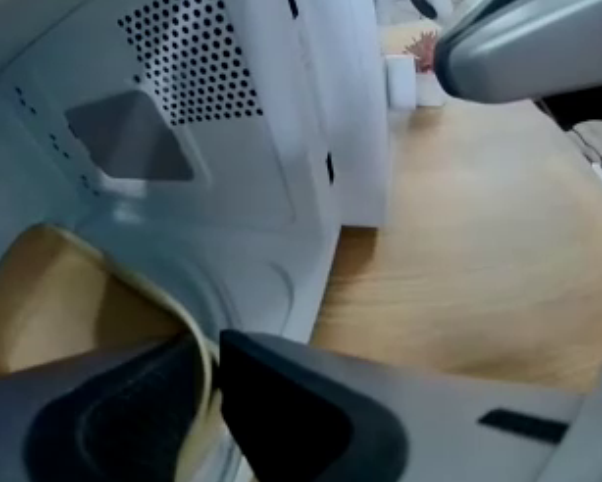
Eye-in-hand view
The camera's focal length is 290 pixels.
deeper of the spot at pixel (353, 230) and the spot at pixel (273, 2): the spot at pixel (353, 230)
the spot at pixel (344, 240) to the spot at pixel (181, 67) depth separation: 6 inches
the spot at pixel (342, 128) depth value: 7 inches
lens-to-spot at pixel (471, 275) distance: 9 inches
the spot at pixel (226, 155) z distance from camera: 6 inches
